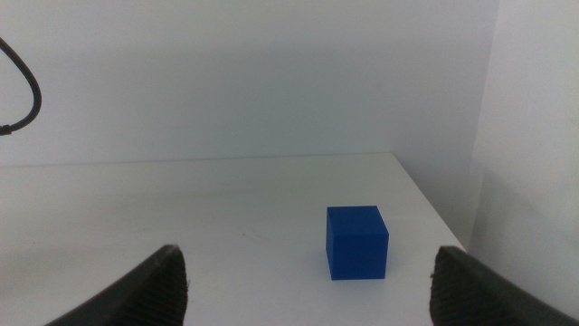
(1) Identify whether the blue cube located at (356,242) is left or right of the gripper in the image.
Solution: I'm going with right.
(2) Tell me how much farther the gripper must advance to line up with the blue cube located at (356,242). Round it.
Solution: The blue cube located at (356,242): 0.22 m.
